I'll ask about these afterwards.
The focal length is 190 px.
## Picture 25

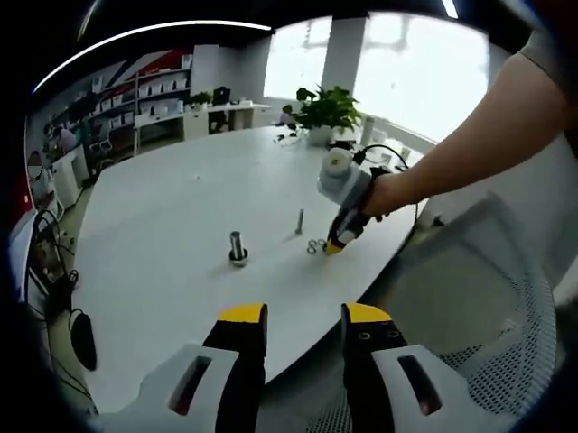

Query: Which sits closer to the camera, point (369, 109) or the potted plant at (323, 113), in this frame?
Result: the potted plant at (323, 113)
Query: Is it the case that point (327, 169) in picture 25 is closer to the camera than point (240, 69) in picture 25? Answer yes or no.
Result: yes
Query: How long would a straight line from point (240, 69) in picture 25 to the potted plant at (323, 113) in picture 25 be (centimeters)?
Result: 481.8 centimetres
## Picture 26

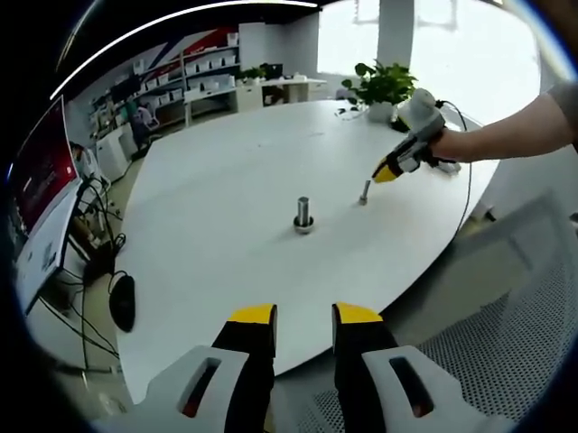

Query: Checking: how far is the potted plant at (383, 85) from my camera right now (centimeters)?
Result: 70.6 centimetres
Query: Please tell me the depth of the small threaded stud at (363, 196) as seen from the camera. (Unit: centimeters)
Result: 39.4 centimetres
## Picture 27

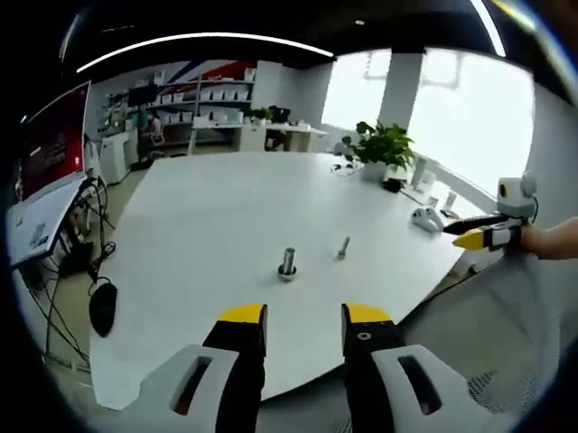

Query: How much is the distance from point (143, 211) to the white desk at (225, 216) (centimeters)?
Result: 29.2 centimetres
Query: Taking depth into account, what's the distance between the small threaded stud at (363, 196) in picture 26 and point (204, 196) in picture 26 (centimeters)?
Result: 37.7 centimetres
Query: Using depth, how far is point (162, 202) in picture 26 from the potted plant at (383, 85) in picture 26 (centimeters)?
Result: 103.7 centimetres
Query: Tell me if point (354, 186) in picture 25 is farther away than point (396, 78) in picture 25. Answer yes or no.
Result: no
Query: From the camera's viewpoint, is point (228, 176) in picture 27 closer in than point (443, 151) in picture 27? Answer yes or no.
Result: yes
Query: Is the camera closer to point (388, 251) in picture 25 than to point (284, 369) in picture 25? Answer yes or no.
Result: no
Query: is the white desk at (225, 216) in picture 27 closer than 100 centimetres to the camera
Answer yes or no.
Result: yes
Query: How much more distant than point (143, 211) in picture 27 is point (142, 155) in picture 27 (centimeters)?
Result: 229.0 centimetres
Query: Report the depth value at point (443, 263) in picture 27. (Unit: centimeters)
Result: 47.1 centimetres
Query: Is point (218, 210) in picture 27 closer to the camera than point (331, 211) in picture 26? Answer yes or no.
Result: no
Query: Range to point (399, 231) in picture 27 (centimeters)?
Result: 58.8 centimetres
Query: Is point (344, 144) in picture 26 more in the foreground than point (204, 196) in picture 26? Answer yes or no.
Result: no
